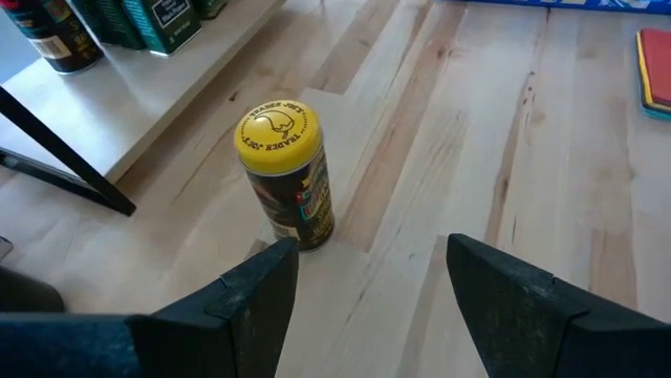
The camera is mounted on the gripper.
Q: To grasp the yellow-lidded spice jar at (278, 142), what opening width is needed?
(A) 2.6cm (B) 4.4cm (C) 12.5cm (D) 7.4cm
A: (B) 4.4cm
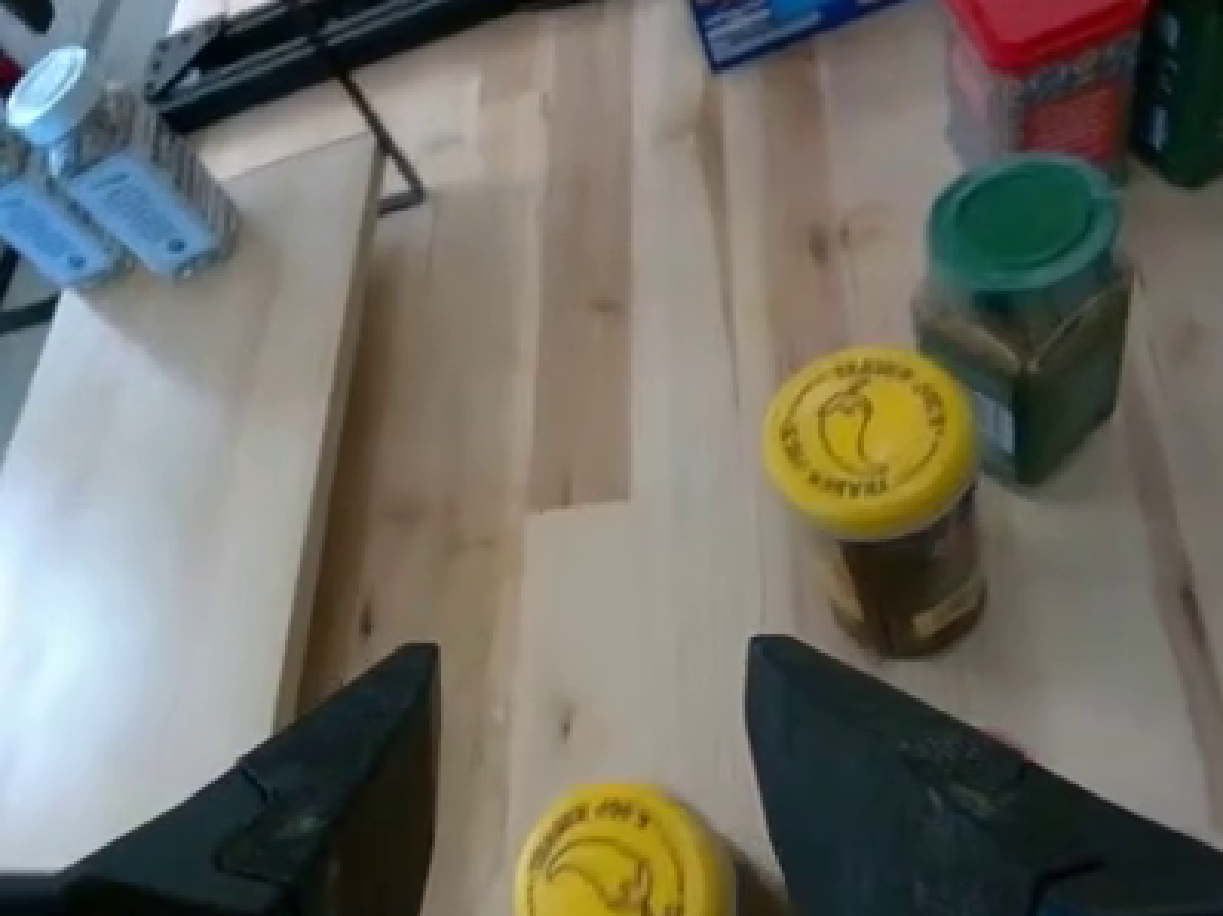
Q: To grasp the green-lidded jar at (1025, 292), what opening width is needed?
(A) 12.2cm (B) 2.6cm (C) 5.6cm
A: (C) 5.6cm
